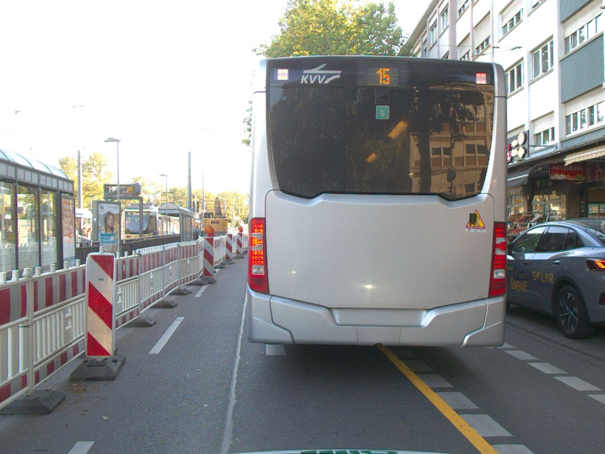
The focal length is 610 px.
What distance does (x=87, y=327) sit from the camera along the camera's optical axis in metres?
6.10

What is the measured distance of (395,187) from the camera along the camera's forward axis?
18.7ft

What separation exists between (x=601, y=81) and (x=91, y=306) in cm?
1826

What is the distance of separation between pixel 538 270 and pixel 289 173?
213 inches

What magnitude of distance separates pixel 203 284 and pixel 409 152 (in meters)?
11.1

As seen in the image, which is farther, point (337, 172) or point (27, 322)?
point (337, 172)

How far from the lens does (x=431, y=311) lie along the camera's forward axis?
18.8 feet

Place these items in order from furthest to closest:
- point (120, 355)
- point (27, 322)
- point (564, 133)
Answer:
point (564, 133) → point (120, 355) → point (27, 322)

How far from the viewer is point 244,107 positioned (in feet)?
151

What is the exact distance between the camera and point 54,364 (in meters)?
5.62

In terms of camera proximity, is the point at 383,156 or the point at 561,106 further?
the point at 561,106

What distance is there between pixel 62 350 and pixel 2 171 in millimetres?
6575

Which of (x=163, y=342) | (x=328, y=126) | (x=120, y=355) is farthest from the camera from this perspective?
(x=163, y=342)

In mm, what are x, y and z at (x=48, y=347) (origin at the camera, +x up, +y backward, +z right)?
(-1040, -5598, -2300)

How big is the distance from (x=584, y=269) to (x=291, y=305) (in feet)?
15.1

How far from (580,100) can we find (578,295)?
14943 millimetres

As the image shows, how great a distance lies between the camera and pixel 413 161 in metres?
5.70

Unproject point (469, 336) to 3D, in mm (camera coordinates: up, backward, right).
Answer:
(-981, -5687, 1566)

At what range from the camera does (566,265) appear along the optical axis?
28.1ft

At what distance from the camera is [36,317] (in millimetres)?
5168

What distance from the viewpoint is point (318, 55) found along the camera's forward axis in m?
5.81

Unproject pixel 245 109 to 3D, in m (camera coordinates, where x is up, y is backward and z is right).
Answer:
(8.46, -46.27, -4.34)
